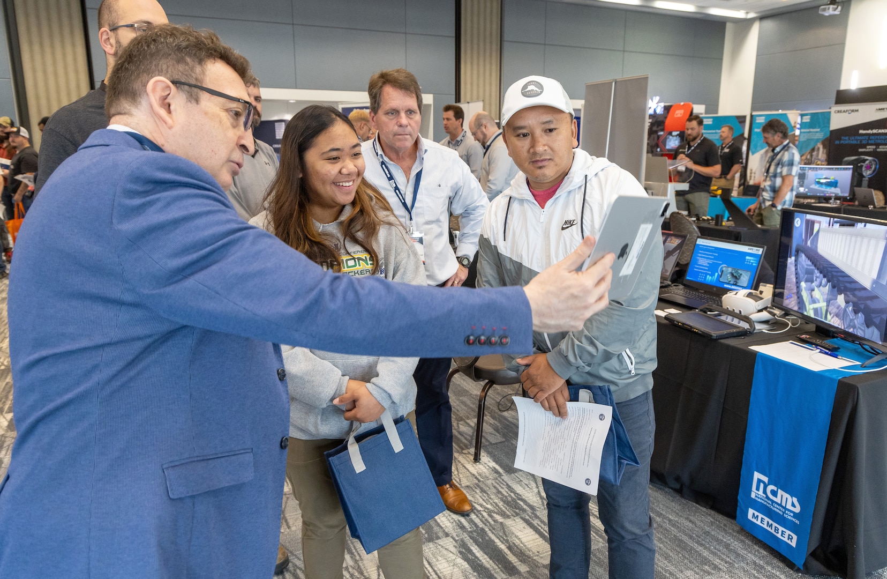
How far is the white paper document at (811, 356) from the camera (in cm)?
204.9
